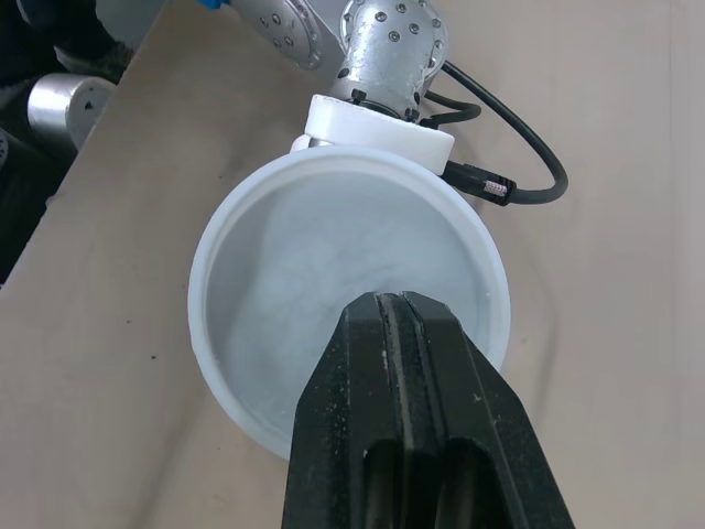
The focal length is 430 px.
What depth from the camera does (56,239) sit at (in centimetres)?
21.8

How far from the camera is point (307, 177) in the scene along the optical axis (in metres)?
0.094

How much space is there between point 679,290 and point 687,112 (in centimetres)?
16.0

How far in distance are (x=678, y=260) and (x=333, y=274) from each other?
302 millimetres

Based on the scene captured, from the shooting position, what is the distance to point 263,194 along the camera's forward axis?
3.59 inches

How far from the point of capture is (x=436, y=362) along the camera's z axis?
0.066 m

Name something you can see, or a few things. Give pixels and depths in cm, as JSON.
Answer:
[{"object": "translucent white lid", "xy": [288, 254], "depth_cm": 10.3}]

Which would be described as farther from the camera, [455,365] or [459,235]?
[459,235]

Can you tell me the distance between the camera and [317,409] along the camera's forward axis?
62 mm

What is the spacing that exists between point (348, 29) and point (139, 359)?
0.191 m

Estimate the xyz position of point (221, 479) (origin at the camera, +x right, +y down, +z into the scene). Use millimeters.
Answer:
(-62, 101, 201)

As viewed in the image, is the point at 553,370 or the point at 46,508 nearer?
the point at 46,508

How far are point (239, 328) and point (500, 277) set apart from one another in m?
0.059

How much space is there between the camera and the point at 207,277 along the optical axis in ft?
0.289

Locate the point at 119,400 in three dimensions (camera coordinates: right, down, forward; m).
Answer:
(-0.111, 0.064, 0.202)

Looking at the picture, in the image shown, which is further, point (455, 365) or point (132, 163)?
point (132, 163)

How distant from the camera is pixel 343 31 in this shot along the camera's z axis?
0.215 metres

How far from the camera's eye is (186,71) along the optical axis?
0.261 meters
